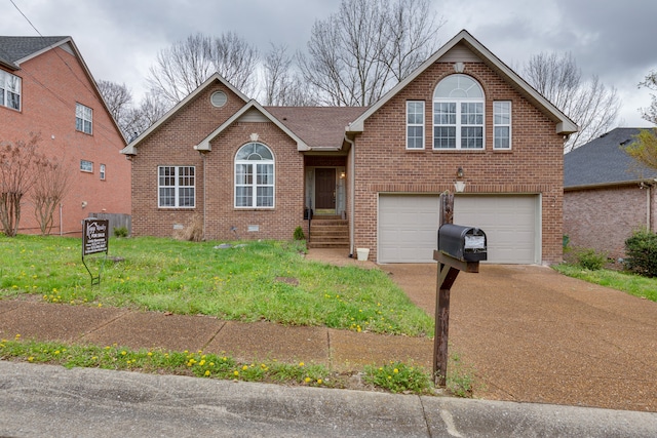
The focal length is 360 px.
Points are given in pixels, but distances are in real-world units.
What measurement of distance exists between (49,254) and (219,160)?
6821mm

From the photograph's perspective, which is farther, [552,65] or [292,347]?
[552,65]

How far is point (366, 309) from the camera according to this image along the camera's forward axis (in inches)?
206

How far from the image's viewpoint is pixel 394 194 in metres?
11.0

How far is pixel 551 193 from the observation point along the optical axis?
10.8 meters

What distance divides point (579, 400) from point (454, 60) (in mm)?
10092

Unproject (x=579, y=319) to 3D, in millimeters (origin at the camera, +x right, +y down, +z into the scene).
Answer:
(3788, 1518, 5484)

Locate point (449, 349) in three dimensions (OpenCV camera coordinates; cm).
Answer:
(134, 145, 405)

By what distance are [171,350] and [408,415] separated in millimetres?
2379

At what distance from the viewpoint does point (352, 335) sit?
430 centimetres

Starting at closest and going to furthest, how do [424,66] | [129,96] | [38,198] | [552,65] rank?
[424,66], [38,198], [552,65], [129,96]

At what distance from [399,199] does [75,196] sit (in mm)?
17753

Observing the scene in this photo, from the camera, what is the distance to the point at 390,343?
13.5 feet

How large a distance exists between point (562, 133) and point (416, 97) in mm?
4412

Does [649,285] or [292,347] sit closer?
[292,347]

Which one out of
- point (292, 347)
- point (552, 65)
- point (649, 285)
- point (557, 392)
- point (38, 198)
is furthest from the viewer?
point (552, 65)

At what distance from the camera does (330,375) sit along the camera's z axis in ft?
10.7

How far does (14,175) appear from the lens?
13.7m

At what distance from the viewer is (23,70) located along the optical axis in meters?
16.2

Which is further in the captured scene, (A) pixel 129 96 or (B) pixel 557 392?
(A) pixel 129 96

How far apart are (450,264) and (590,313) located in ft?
14.8

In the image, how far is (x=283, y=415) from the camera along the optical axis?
9.07 ft

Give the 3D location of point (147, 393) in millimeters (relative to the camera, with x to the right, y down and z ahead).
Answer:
(-1482, 1428, 2973)
